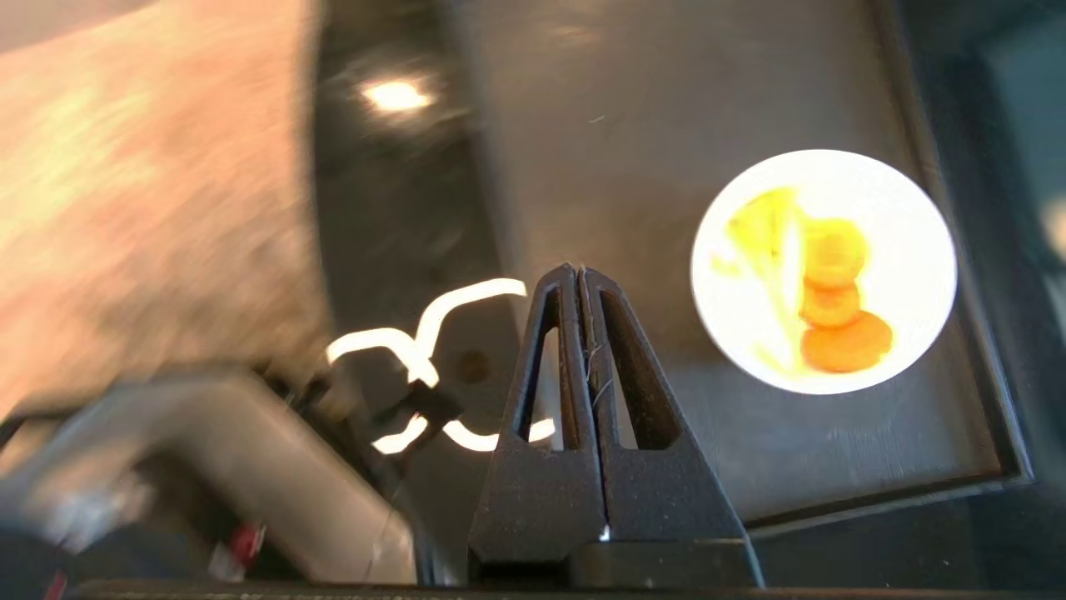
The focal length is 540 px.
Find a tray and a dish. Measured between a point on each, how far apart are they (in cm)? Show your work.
Tray: pixel (667, 74), depth ≈ 31.8 cm
Dish: pixel (908, 209), depth ≈ 26.5 cm
Offset across the image ≈ 13.9 cm
Depth offset = 31.8 − 26.5 = 5.3 cm
Distance = √(offset across the image² + depth offset²) = √(13.9² + 5.3²) = 14.9 cm
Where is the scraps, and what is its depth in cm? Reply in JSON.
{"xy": [832, 317], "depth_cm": 28.7}
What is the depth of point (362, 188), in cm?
33.6
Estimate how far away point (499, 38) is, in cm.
32.7
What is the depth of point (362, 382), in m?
0.332
